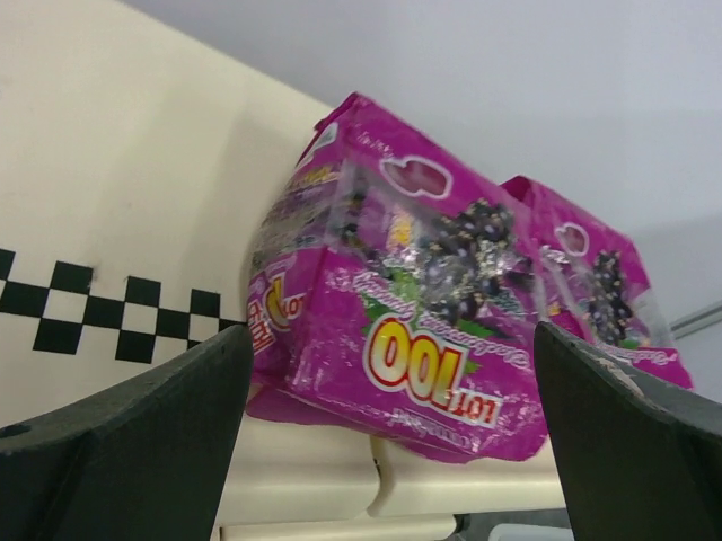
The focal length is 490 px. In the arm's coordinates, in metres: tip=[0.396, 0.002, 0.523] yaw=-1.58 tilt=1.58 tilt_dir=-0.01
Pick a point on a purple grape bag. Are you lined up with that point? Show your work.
Purple grape bag: at (397, 299)
Spot straight below the gripper: (333, 377)
Gap right in the image: about 0.020 m
Gap up in the image: about 0.035 m
Image right, in the arm's axes = (cos(yaw), sin(yaw)) = (cos(-1.58), sin(-1.58)) = (-0.009, -1.000)
Image up, in the arm's axes = (-sin(yaw), cos(yaw)) = (1.000, -0.009)
Move = gap right * image right + gap up * image up = 0.020 * (-0.009, -1.000) + 0.035 * (1.000, -0.009) = (0.035, -0.020) m
Target = tip + move = (0.396, 0.002) + (0.035, -0.020) = (0.431, -0.018) m
Length of the move = sqrt(0.035^2 + (-0.020)^2) = 0.040 m
Lined up (within 0.02 m)? 0.040 >= 0.02, so no
